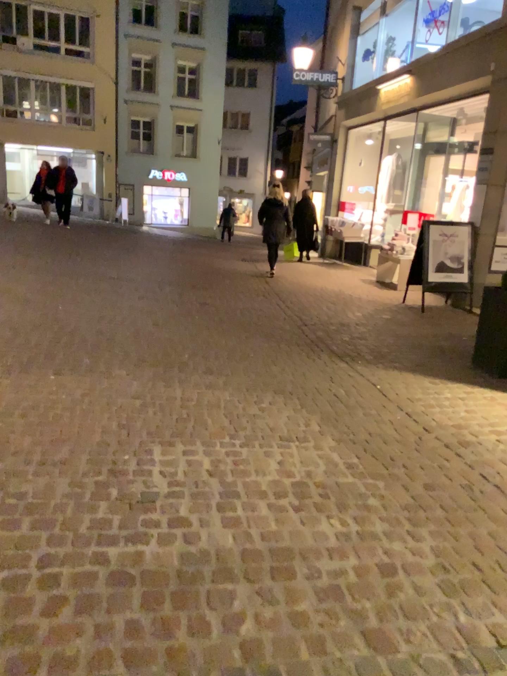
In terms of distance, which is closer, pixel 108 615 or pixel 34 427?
pixel 108 615

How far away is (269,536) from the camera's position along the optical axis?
2184 mm

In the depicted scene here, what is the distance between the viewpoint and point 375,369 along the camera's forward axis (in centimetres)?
451

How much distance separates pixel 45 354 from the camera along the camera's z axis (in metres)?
3.97

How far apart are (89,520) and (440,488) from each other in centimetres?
165

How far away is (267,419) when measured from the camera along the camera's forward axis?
3.35 m

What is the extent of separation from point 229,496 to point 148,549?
505 millimetres

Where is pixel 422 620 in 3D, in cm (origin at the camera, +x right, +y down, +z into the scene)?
(56, 96, 183)

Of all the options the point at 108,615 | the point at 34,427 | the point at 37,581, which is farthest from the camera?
the point at 34,427

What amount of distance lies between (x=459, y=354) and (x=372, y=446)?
222 centimetres

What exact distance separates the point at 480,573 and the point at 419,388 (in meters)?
2.11

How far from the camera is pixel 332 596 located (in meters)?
1.89

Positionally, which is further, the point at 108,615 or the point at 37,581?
the point at 37,581

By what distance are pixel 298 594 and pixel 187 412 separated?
159 cm

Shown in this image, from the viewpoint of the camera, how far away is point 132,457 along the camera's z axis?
2.70 m

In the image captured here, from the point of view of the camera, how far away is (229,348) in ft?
15.4

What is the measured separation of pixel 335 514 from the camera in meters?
2.38

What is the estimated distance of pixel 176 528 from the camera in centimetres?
217

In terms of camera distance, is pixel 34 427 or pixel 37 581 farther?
pixel 34 427

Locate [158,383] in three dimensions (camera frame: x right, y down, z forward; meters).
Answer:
(-0.63, 0.35, 3.72)

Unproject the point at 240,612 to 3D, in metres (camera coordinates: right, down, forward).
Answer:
(-0.04, 0.90, 1.77)

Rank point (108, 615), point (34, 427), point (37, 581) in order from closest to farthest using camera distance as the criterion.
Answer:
point (108, 615)
point (37, 581)
point (34, 427)

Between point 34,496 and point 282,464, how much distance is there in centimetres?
116
